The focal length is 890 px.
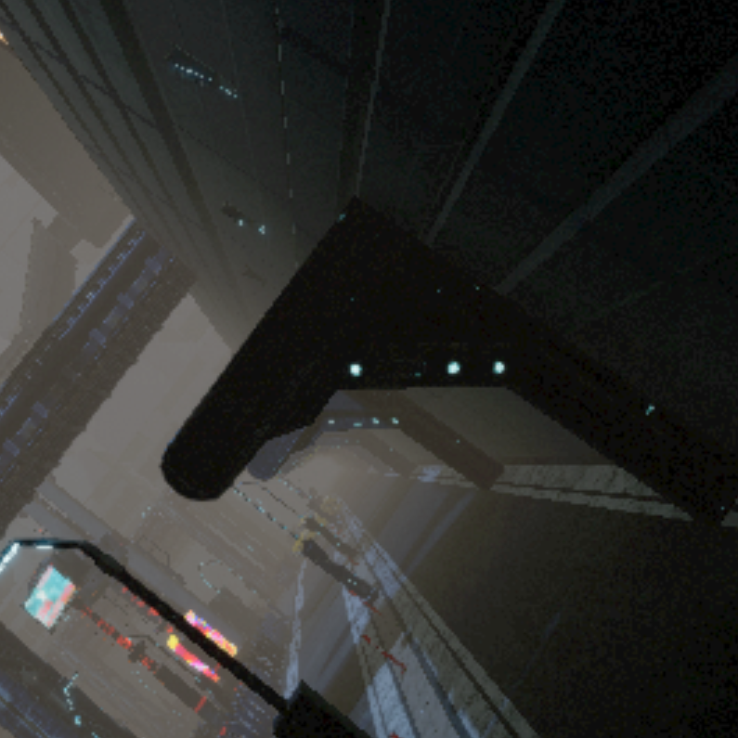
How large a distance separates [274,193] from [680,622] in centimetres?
747

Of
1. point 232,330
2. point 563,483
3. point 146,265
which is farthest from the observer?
point 232,330

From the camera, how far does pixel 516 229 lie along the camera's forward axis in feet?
25.1

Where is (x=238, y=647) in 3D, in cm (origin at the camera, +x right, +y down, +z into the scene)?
(-700, 1402, 4800)

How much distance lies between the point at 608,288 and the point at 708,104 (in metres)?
3.08

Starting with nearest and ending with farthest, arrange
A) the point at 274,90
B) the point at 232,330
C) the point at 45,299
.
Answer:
the point at 274,90 < the point at 232,330 < the point at 45,299

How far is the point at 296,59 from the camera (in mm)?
7151

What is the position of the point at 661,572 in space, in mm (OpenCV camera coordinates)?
(3048, 2061, 10256)

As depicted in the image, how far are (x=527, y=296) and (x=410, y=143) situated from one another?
2436 millimetres

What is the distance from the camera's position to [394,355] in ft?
31.5

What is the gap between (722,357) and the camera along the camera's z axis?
808 cm

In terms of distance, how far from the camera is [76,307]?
26259mm

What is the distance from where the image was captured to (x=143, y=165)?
16.3 meters

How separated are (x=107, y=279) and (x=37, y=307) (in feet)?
89.9

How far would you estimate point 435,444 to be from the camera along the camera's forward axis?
71.2 feet

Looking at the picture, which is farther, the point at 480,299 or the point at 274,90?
the point at 480,299

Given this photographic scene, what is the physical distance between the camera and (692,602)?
9.20 metres

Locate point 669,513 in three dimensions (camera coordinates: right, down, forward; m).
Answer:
(3.40, 1.56, 11.03)

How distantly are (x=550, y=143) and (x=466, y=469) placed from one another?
16.3 m

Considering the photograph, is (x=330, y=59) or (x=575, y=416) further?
(x=575, y=416)

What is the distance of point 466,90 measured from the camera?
5.89 metres

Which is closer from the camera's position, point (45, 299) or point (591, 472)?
point (591, 472)

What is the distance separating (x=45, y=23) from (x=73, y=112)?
468cm
